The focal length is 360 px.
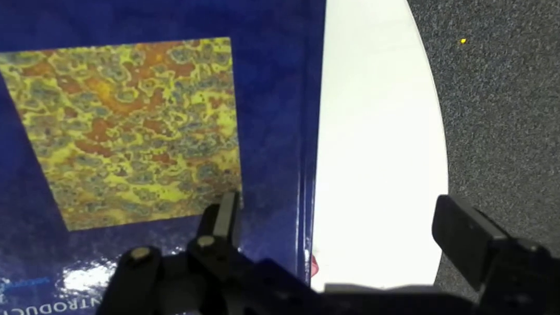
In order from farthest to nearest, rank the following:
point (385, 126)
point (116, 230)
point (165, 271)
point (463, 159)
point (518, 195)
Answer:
point (518, 195) → point (463, 159) → point (385, 126) → point (116, 230) → point (165, 271)

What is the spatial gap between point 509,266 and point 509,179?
1.595 m

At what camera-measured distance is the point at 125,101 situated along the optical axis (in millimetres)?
124

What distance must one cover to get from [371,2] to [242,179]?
0.571ft

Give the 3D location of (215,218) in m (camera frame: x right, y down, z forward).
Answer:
(-0.024, 0.023, 0.131)

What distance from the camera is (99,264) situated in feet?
0.517

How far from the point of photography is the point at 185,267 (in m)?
0.110

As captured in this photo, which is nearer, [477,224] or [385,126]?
[477,224]

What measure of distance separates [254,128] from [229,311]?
6.9cm

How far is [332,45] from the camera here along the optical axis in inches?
10.30

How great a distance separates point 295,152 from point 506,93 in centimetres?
133.9

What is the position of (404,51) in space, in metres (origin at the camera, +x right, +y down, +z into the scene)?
(0.095, -0.081, 0.278)

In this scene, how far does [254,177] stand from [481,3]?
3.816 feet

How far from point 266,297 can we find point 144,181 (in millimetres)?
80

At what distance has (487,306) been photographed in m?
0.082

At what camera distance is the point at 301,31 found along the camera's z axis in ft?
0.412

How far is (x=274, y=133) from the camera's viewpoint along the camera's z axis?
0.470ft

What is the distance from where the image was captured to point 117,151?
13.2 centimetres

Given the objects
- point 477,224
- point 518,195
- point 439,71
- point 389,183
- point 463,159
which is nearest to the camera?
point 477,224

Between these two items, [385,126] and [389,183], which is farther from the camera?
[389,183]

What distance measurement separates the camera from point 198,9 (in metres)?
0.115

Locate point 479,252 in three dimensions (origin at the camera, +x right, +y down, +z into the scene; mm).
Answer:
(69, 33, 126)

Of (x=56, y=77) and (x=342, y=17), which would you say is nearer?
(x=56, y=77)
